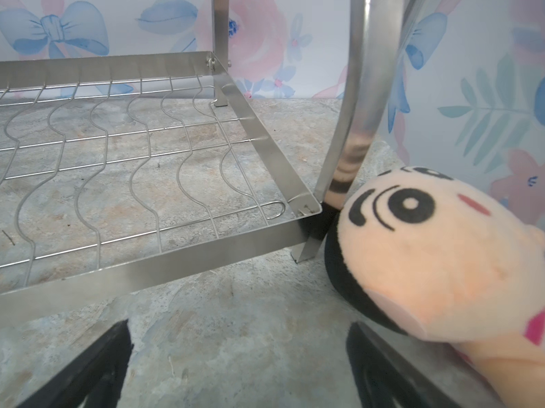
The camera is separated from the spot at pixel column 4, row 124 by 251 mm.
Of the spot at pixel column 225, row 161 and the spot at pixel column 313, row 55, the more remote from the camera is the spot at pixel column 313, row 55.
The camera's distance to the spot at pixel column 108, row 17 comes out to 296 mm.
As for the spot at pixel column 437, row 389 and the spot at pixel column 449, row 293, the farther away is the spot at pixel column 449, row 293.
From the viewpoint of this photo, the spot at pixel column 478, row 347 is 130 mm away.
